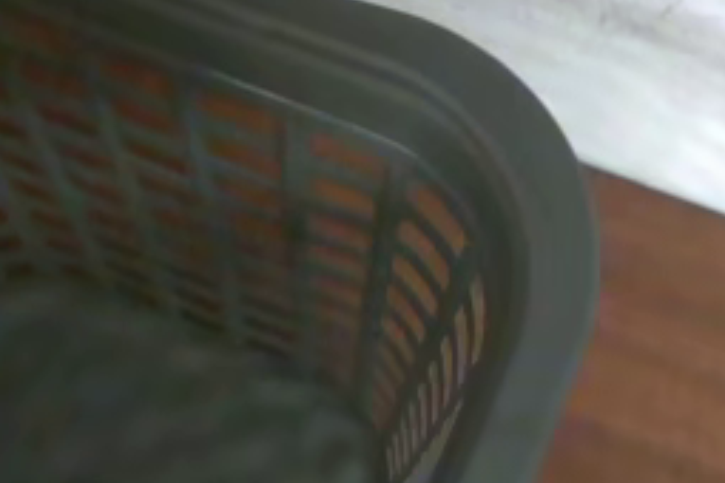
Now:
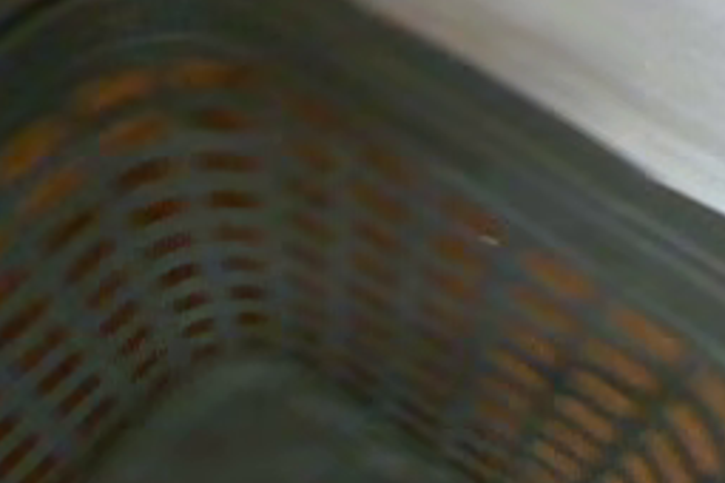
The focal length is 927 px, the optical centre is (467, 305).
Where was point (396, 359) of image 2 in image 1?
[153, 250]
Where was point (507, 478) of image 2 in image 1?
[305, 347]
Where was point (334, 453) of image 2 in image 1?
[132, 364]
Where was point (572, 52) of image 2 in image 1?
out of view
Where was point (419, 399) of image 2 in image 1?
[193, 287]
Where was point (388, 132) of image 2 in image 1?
out of view
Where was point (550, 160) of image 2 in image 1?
out of view
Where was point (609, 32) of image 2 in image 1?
out of view
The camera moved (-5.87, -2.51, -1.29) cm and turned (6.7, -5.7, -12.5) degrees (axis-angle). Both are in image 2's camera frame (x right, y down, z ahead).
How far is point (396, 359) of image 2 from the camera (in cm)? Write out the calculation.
Match in image 1: (153, 250)
Lens distortion: small
Without the rotation = (153, 250) rotated by (-6.7, 5.7, 12.5) degrees = (260, 303)
Disparity in x = 260 - 396 = -136 px
Pixels from centre = 260 - 467 = -207 px
Depth = (focal length × move right - pixels from centre × move ahead) / disparity = (927 × (-5.87) - (-207) × (-1.29)) / (-136) = (-5441.49 - 267.03) / (-136) = -5708.52 / (-136) = 42.0 cm
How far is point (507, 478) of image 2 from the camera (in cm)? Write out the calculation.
Match in image 1: (305, 347)
Lens distortion: small
Without the rotation = (305, 347) rotated by (-6.7, 5.7, 12.5) degrees = (380, 428)
Disparity in x = 380 - 507 = -127 px
Pixels from centre = 380 - 467 = -87 px
Depth = (focal length × move right - pixels from centre × move ahead) / disparity = (927 × (-5.87) - (-87) × (-1.29)) / (-127) = (-5441.49 - 112.23) / (-127) = -5553.72 / (-127) = 43.7 cm
